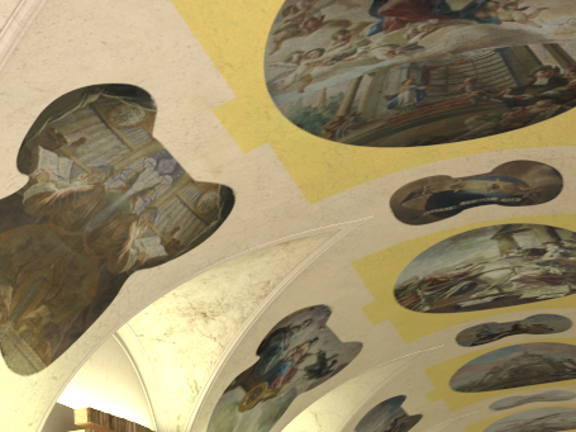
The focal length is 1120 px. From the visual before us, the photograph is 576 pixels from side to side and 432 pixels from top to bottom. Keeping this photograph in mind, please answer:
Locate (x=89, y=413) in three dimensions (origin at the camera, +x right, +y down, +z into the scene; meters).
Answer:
(-2.42, 2.41, 13.81)

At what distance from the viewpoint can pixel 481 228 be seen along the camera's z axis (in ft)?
56.0

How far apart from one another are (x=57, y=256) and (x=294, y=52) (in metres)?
3.37

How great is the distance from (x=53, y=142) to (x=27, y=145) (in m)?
0.29

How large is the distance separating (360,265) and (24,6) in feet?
28.9

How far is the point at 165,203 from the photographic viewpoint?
1303cm

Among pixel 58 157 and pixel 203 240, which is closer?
pixel 58 157

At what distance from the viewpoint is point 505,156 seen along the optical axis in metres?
14.6

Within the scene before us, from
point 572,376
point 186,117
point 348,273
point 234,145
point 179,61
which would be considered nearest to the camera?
point 179,61

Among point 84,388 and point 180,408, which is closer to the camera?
point 84,388

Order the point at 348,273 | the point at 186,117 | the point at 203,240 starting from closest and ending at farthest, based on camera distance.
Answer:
the point at 186,117
the point at 203,240
the point at 348,273

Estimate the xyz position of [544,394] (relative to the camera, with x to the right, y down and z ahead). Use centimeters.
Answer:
(691, 478, 2950)

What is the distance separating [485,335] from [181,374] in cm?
792

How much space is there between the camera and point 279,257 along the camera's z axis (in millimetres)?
16176

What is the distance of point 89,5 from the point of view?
9824mm

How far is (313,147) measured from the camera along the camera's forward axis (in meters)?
13.4

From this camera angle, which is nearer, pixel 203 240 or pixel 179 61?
pixel 179 61

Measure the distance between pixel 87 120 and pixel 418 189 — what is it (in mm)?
5610

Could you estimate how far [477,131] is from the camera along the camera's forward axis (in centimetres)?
1382

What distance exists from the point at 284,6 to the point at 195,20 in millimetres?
843

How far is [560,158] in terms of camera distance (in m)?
14.6

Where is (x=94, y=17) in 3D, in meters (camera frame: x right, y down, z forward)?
(-1.62, -1.66, 9.97)

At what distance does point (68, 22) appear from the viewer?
32.4 ft
